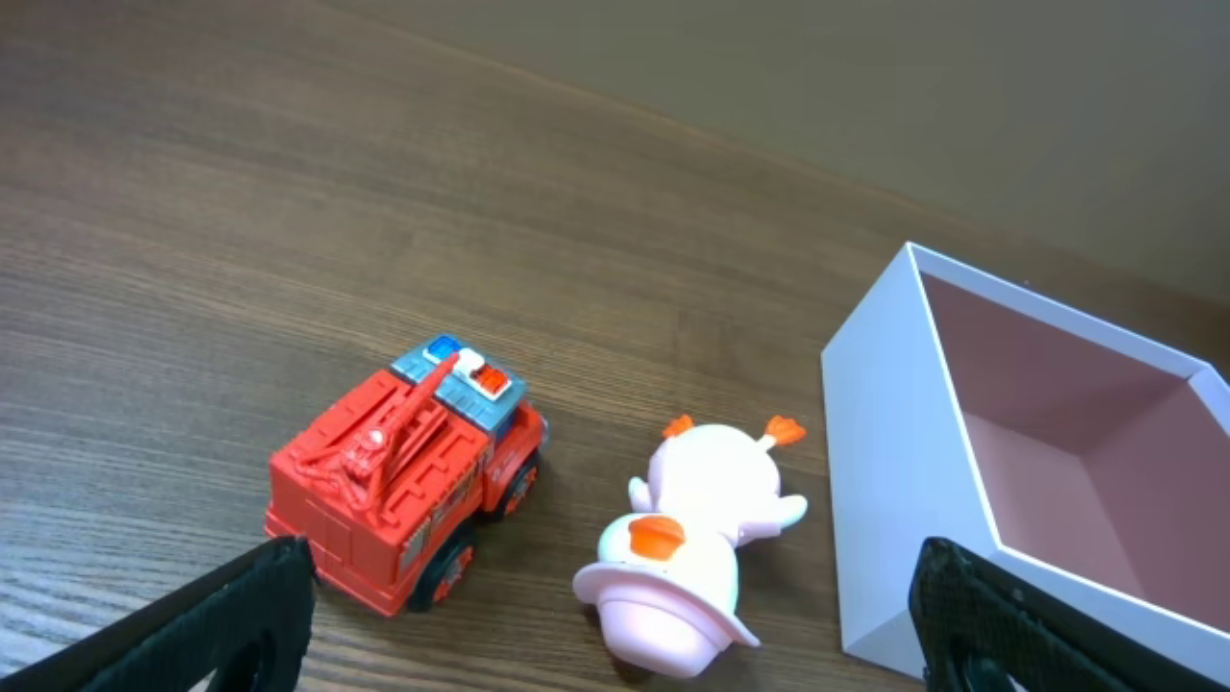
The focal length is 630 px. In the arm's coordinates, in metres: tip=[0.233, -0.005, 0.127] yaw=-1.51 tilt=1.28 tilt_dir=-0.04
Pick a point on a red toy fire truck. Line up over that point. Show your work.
Red toy fire truck: pixel (404, 481)
Where the gripper would land: below the picture
Offset right in the picture ≈ -0.039 m
Offset up in the picture ≈ 0.054 m
Picture right, in the arm's axes = (cos(yaw), sin(yaw)) = (cos(-1.51), sin(-1.51)) = (0.061, -0.998)
Picture up, in the arm's axes = (-sin(yaw), cos(yaw)) = (0.998, 0.061)
Move = offset right · picture right + offset up · picture up = -0.039 · (0.061, -0.998) + 0.054 · (0.998, 0.061) = (0.052, 0.042) m
Goal = tip + move = (0.233, -0.005) + (0.052, 0.042) = (0.285, 0.037) m
Length of the move = √(0.052² + 0.042²) = 0.067 m
Lined up before moving (within 0.02 m)? 0.067 ≥ 0.02, so no
